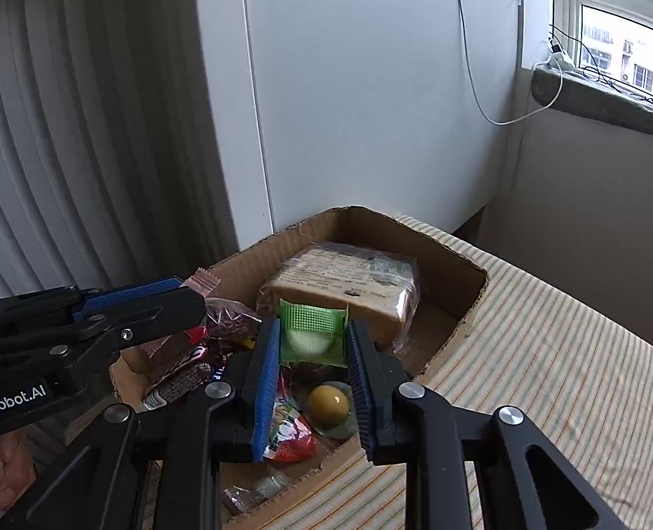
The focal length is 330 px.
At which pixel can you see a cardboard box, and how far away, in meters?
(462, 274), 0.252 meters

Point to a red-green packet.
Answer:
(289, 434)

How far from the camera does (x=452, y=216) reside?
568mm

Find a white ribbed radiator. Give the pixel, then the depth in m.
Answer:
(38, 128), 0.199 m

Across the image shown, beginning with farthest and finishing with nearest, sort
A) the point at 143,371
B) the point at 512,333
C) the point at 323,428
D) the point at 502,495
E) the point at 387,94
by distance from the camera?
the point at 387,94
the point at 512,333
the point at 143,371
the point at 323,428
the point at 502,495

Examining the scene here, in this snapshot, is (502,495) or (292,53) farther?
(292,53)

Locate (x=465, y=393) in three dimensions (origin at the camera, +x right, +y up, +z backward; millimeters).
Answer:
(105, -97, -222)

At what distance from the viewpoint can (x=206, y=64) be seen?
0.564ft

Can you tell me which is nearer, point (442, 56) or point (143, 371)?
point (143, 371)

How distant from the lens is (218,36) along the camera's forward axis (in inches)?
6.55

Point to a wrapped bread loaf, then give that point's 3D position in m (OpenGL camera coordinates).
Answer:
(346, 285), at (0.015, -0.015, -0.242)

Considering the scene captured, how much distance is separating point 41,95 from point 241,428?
1.057 ft

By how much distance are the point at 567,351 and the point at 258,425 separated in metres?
0.286

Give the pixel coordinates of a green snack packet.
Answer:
[312, 334]

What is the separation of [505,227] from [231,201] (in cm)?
70.2

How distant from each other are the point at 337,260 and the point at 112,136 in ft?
0.808

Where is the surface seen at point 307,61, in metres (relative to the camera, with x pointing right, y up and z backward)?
(-0.014, 0.160, -0.228)

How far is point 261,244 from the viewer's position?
27.5 cm

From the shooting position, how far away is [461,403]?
8.52 inches

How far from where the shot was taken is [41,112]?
19.4cm

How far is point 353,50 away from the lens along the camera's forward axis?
25.2 centimetres

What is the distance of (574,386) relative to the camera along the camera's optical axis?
0.679 ft
